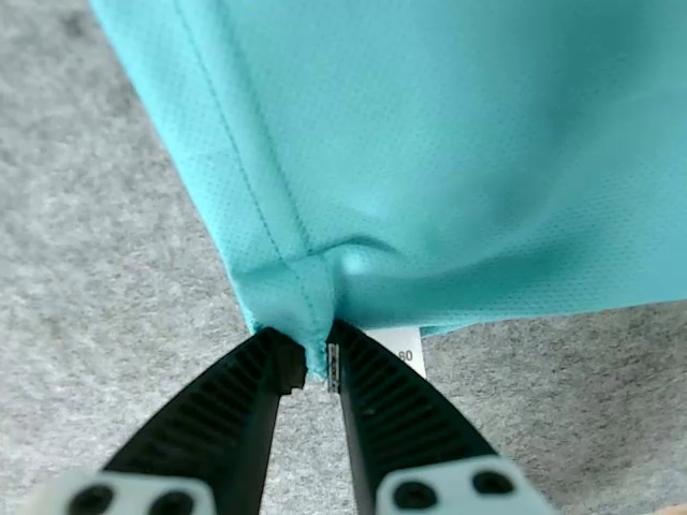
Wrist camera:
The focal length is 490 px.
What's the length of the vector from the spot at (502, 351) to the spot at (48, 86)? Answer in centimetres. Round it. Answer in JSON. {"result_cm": 14}
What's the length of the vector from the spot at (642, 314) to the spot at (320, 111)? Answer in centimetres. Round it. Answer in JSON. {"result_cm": 12}
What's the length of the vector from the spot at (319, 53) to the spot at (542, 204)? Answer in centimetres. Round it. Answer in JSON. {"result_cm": 6}
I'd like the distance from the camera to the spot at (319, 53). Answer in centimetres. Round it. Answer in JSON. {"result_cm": 9}
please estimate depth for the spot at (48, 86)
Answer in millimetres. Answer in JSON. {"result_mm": 96}
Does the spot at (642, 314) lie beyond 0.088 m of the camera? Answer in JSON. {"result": true}
